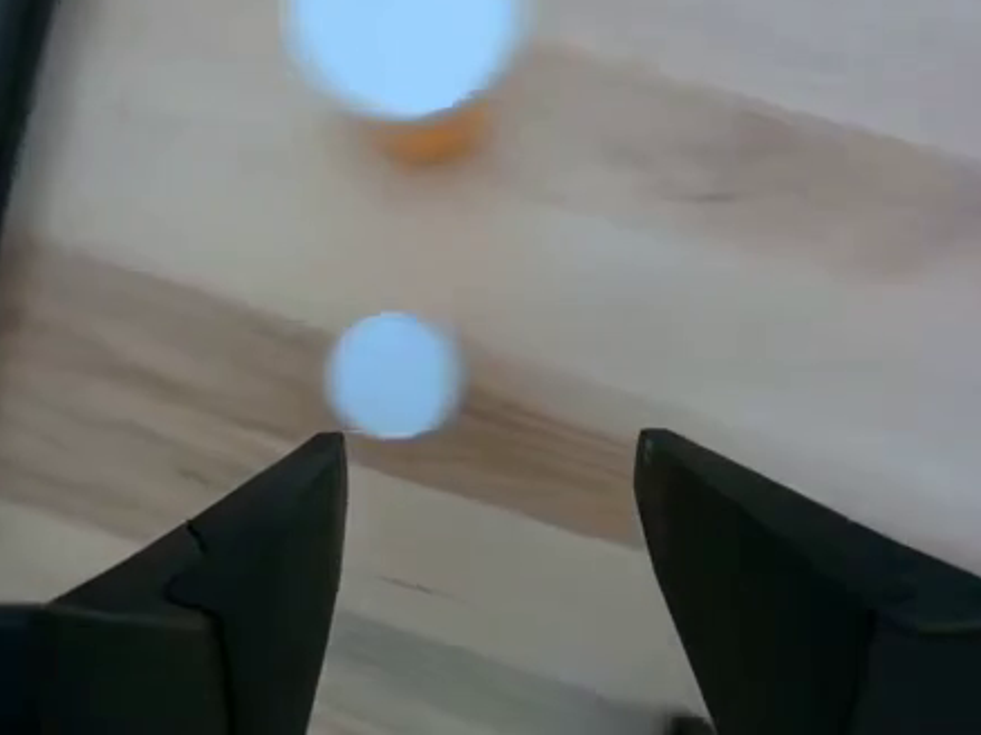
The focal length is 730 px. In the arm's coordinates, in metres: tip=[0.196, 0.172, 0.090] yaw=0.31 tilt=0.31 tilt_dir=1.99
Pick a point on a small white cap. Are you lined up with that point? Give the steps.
Small white cap: pixel (395, 361)
Where the gripper would land: (472, 388)
Gap right in the picture ~ -0.018 m
Gap up in the picture ~ 0.013 m
Picture right, in the arm's axes = (cos(yaw), sin(yaw)) = (cos(0.31), sin(0.31)) = (0.952, 0.305)
Picture up, in the arm's axes = (-sin(yaw), cos(yaw)) = (-0.305, 0.952)
Move = gap right * picture right + gap up * picture up = -0.018 * (0.952, 0.305) + 0.013 * (-0.305, 0.952) = (-0.021, 0.007) m
Target = tip + move = (0.196, 0.172) + (-0.021, 0.007) = (0.175, 0.179) m
Distance to move = sqrt((-0.021)**2 + 0.007**2) = 0.022 m
Lined up (within 0.02 m)? 0.022 >= 0.02, so no
